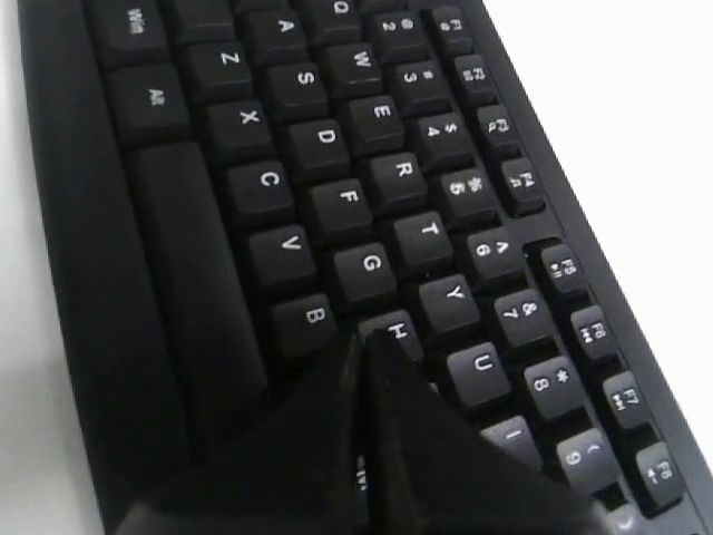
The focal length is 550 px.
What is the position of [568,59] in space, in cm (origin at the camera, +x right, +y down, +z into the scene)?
(8.4, -7.4, 22.0)

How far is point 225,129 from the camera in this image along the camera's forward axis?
14.3cm

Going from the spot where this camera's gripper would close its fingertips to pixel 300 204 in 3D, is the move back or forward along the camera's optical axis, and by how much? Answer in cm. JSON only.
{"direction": "forward", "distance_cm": 2.3}

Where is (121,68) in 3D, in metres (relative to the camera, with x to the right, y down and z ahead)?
(-0.061, -0.046, 0.144)

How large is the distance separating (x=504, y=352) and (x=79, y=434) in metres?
0.10

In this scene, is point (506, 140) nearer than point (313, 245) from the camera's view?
No

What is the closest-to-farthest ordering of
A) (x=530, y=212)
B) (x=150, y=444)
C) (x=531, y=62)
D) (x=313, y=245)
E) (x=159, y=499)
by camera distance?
(x=159, y=499)
(x=150, y=444)
(x=313, y=245)
(x=530, y=212)
(x=531, y=62)

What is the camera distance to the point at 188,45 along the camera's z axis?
15.1 centimetres

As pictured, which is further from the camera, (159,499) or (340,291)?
(340,291)

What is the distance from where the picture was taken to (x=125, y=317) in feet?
0.41

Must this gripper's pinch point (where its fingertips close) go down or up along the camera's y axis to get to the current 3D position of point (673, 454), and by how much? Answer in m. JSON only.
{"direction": "down", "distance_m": 0.021}

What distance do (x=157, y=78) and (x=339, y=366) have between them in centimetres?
9.4

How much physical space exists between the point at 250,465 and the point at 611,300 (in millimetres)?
128

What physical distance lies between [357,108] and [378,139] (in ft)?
0.04

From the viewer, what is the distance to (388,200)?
14.9cm

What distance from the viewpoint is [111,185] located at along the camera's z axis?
13.4 centimetres

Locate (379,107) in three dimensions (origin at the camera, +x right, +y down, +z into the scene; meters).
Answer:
(0.007, -0.040, 0.159)

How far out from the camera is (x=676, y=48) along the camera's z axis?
24.3 cm

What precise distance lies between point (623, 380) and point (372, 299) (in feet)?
0.23

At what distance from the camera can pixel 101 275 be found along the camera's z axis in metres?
0.13

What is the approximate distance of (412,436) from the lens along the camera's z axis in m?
0.07

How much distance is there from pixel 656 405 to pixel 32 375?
15.9 cm

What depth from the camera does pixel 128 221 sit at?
131mm

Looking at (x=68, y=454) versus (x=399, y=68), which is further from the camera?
(x=399, y=68)

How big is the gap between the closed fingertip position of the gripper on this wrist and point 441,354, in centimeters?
2.7

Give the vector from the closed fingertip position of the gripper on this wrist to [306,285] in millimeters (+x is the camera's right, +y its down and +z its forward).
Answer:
(-14, -24, 15)

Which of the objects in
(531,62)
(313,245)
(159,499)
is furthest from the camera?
(531,62)
